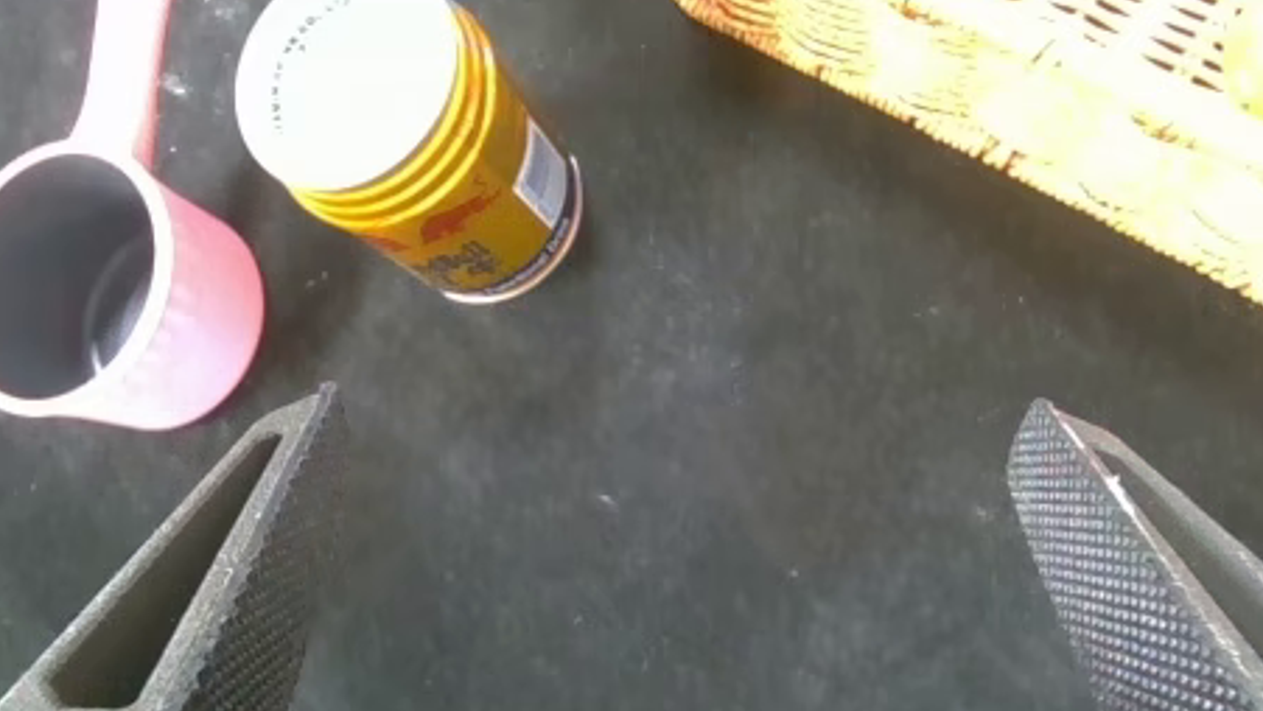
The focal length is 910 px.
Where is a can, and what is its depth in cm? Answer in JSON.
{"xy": [390, 130], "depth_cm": 21.1}
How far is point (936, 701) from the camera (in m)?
0.248
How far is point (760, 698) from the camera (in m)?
0.262
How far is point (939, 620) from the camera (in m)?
0.250
